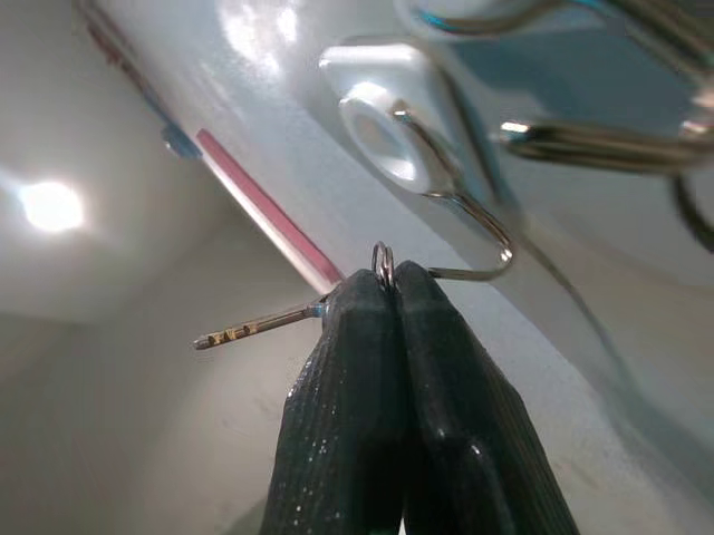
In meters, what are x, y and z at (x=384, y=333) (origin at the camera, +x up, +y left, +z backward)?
(-0.011, -0.004, -0.069)

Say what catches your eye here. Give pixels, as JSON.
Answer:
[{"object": "bent wire prong", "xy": [489, 224]}]

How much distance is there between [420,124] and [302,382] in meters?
0.057

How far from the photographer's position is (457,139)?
0.294ft

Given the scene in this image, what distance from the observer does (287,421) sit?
2.43 inches

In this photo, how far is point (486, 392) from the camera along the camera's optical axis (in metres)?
0.061

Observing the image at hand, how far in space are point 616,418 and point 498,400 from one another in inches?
4.74

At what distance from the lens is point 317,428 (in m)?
0.058

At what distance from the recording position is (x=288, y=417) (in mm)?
62

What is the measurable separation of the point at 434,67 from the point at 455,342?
4.7 centimetres

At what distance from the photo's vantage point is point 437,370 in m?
0.063

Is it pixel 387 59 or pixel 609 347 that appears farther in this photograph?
pixel 609 347

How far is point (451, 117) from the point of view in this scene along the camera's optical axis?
86 mm

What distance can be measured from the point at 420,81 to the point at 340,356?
0.166ft

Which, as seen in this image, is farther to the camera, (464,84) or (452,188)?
(452,188)

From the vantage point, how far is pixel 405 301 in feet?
0.260

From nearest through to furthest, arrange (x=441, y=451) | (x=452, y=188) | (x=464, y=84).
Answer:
1. (x=441, y=451)
2. (x=464, y=84)
3. (x=452, y=188)

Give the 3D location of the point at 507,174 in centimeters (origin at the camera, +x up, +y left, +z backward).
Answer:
(1.8, -3.0, -9.0)
